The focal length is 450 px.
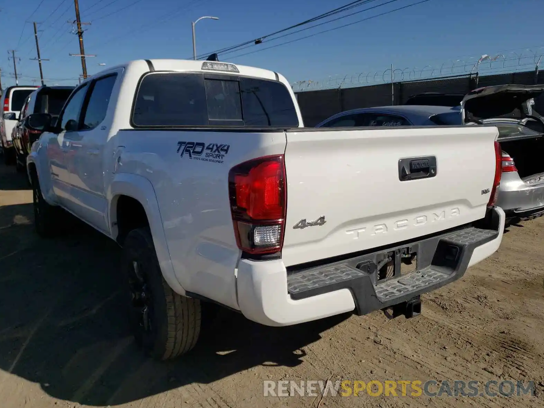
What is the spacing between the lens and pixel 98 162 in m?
3.71

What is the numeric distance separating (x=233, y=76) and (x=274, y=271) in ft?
8.60

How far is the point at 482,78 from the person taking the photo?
14.8 m

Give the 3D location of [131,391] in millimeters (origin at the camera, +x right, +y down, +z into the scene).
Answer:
(-884, 1179, 2823)

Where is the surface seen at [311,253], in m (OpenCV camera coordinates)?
(0.21, 0.26, 2.35)

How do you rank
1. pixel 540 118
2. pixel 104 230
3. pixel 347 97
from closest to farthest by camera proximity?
pixel 104 230 → pixel 540 118 → pixel 347 97

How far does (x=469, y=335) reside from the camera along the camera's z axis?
339cm

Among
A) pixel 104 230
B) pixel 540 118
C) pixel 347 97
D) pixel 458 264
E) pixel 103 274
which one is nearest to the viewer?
pixel 458 264

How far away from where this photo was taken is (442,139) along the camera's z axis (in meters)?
2.81

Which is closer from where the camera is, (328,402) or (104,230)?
(328,402)

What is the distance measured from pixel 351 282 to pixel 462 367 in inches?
49.0

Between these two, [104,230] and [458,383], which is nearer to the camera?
[458,383]

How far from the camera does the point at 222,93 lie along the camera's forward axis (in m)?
4.22

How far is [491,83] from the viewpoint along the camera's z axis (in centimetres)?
1457

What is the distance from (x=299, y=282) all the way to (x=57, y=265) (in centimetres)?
378

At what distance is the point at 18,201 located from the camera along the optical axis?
9.02m

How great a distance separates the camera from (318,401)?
2.68m

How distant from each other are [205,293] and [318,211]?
0.78 m

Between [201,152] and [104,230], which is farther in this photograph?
[104,230]

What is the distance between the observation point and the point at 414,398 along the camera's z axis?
8.83ft

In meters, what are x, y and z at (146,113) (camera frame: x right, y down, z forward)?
(-1.05, -0.75, 3.75)

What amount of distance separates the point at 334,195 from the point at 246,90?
7.74ft

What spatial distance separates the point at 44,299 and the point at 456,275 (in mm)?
3547
